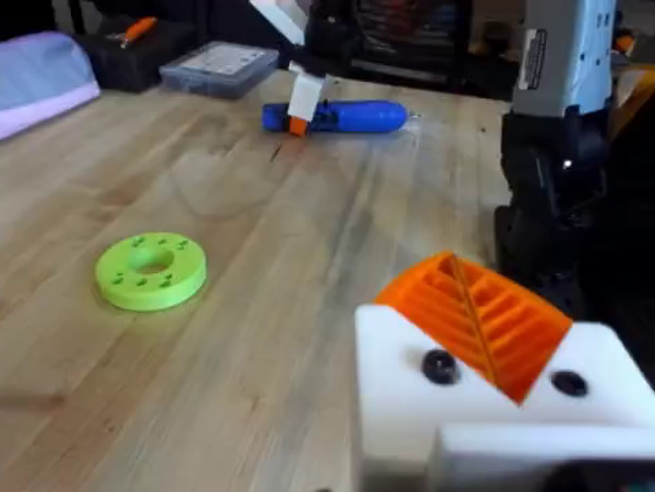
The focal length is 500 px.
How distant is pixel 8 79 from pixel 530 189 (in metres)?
0.617

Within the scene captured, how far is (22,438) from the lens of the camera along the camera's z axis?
306 mm

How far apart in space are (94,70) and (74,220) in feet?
1.280

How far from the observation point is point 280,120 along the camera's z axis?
2.306ft

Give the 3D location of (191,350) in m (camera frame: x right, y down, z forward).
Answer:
(-0.101, 0.078, 0.371)

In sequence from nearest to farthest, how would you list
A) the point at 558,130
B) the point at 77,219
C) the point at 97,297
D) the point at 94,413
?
the point at 94,413, the point at 558,130, the point at 97,297, the point at 77,219

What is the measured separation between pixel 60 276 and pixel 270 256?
18.2 cm

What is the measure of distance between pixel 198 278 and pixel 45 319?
11.9cm

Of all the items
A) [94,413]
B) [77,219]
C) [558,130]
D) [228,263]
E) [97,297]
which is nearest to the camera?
[94,413]

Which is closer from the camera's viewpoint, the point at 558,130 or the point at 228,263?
the point at 558,130

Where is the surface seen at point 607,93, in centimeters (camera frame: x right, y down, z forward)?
(21.4, -11.6, 37.9)

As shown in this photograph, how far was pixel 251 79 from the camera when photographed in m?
0.837

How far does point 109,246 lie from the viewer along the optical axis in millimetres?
467

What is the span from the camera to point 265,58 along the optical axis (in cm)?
89.7

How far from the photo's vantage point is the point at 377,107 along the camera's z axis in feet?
2.306

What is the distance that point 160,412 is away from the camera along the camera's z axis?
327 mm

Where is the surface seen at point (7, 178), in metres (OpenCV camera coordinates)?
(-0.357, -0.075, 0.557)

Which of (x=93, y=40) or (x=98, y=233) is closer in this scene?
(x=98, y=233)

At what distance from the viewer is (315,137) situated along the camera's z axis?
0.702m

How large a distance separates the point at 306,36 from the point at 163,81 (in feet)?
1.089

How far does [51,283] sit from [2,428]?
14.1 cm

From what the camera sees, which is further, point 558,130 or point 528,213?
point 528,213

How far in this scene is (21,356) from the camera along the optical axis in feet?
1.172
